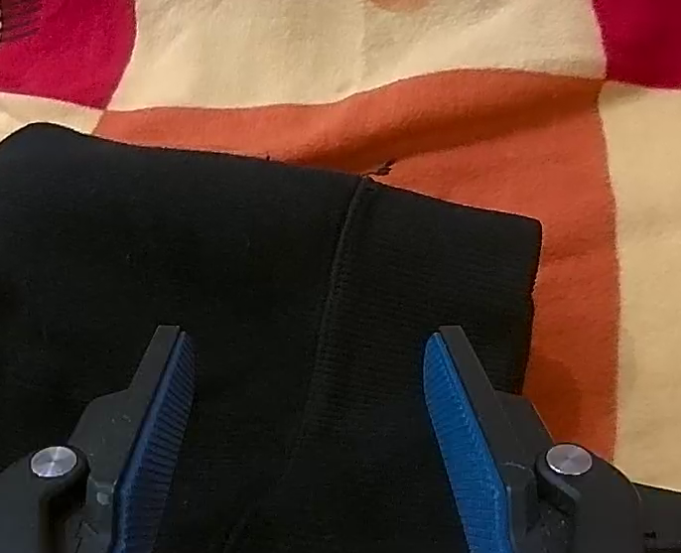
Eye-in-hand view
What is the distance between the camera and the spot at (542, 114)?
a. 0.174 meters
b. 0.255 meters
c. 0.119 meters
b
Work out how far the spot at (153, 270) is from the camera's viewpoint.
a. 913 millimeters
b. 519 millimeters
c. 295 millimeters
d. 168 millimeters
d
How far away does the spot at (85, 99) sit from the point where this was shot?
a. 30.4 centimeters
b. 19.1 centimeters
a
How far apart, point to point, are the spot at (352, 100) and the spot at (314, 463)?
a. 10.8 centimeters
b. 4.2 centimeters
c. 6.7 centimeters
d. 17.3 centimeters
d
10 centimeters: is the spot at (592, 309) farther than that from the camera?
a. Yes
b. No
a
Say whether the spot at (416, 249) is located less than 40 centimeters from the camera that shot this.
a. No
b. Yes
b
